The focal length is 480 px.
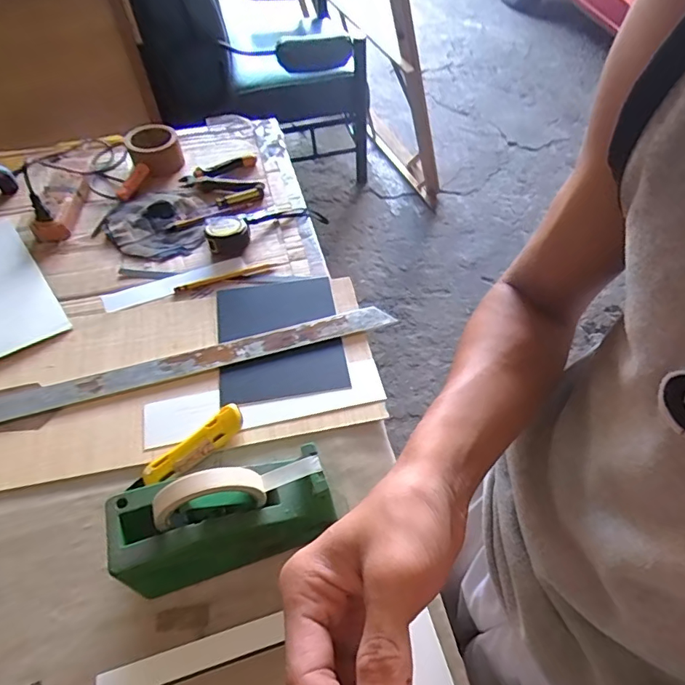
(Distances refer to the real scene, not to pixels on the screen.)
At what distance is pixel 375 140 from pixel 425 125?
41.3cm

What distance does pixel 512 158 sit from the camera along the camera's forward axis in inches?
98.29

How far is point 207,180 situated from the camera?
3.051ft

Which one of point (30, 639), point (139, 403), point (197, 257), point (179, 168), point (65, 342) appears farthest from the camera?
point (179, 168)

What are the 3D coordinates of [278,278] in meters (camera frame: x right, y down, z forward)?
(-0.097, -0.096, 0.767)

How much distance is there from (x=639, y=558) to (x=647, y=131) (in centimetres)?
20.4

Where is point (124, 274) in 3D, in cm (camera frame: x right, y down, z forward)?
(-33.2, -10.1, 78.1)

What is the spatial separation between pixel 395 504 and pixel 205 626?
0.360m

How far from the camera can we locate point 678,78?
0.605ft

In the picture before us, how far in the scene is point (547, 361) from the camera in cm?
34.0

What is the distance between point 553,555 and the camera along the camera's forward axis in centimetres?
30.8

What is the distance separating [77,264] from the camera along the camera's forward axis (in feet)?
2.627

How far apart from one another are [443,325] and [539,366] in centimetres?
144.8

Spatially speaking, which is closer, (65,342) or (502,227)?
(65,342)

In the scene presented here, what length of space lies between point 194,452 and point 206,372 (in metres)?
0.125

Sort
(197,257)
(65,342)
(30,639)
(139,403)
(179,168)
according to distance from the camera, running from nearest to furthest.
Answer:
(30,639), (139,403), (65,342), (197,257), (179,168)

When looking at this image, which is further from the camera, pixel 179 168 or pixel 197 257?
pixel 179 168

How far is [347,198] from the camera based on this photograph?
221.9cm

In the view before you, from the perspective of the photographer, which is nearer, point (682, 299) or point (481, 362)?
point (682, 299)

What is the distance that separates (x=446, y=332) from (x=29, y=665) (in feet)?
4.881

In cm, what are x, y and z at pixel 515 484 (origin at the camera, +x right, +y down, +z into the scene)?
(13.4, 11.0, 35.3)

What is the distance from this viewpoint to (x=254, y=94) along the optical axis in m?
1.948

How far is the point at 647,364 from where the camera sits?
0.210m
